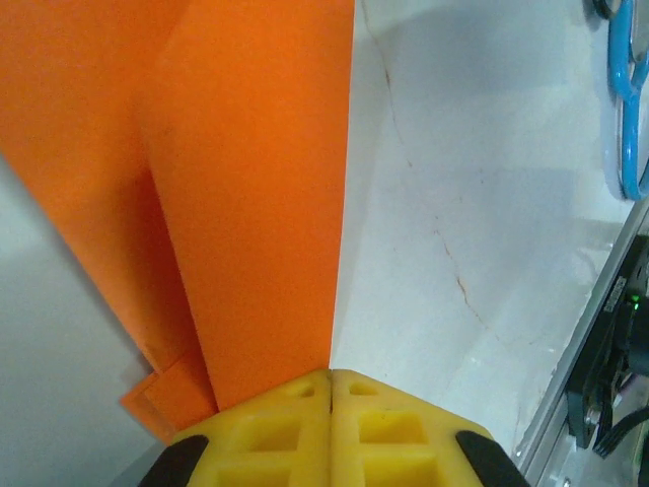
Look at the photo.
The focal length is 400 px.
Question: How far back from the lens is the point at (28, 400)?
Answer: Depth: 5.6 cm.

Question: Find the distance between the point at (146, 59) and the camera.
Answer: Around 5.5 cm.

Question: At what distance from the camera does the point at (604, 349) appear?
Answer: Somewhere near 29.0 cm.

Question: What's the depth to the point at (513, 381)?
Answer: I'd say 19.0 cm.

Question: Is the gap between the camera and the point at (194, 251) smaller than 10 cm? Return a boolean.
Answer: True

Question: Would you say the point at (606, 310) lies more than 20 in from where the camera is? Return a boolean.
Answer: False

